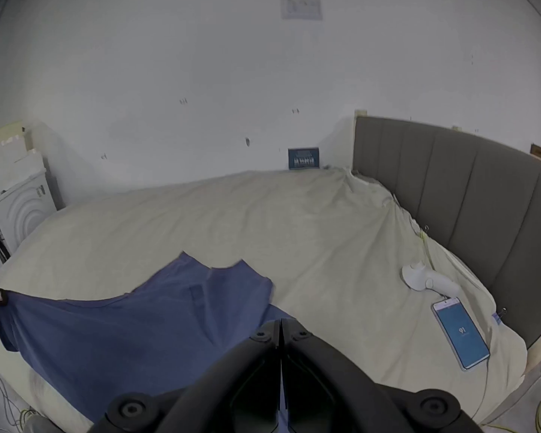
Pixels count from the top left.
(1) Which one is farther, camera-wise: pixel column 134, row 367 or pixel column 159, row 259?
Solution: Pixel column 159, row 259
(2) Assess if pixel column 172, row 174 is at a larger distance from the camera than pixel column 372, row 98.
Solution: Yes
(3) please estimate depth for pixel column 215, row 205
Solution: 0.796 m
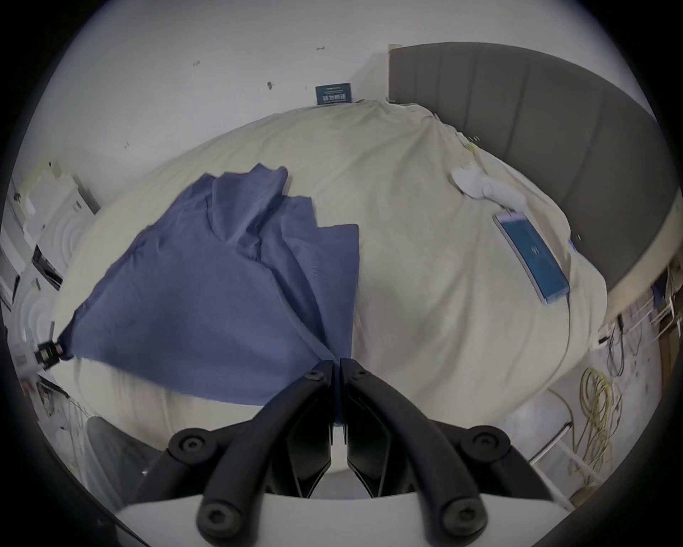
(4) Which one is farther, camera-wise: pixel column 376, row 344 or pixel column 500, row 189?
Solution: Pixel column 500, row 189
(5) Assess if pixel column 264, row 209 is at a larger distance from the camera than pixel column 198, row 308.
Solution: Yes
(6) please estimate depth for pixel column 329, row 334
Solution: 0.173 m
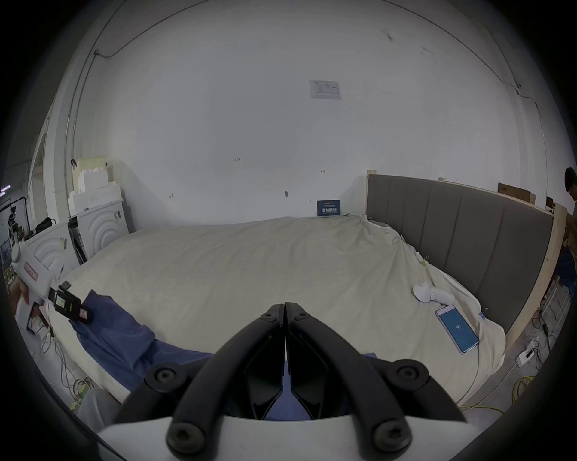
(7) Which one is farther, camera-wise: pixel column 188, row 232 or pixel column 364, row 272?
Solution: Pixel column 188, row 232
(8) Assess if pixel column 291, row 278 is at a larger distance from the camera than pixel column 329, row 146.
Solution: No
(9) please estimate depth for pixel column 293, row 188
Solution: 1.207 m
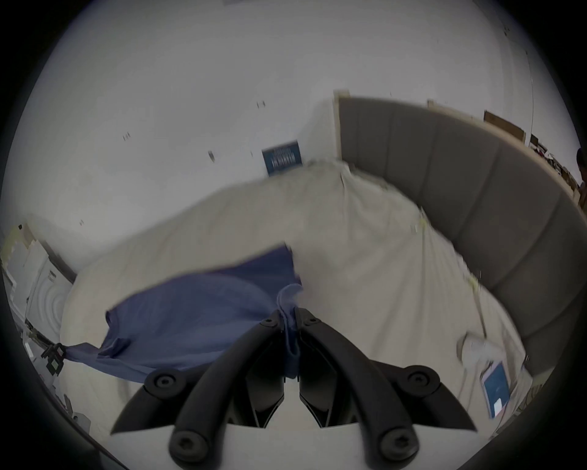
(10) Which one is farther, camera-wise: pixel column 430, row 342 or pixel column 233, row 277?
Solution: Pixel column 233, row 277
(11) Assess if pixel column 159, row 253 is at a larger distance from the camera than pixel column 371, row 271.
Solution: Yes
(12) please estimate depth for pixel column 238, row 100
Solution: 0.548 m
